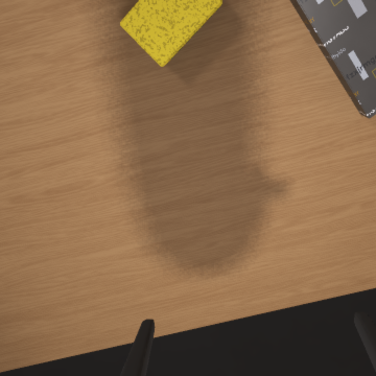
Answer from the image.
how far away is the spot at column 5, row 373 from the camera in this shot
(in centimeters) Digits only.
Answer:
180.4
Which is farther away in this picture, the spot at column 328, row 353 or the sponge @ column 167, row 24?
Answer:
spot at column 328, row 353
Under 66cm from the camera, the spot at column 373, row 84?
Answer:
Yes
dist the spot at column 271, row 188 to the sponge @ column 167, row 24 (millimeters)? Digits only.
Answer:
218
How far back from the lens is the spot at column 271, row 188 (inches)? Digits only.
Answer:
17.9
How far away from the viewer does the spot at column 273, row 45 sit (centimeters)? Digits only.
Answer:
39.2
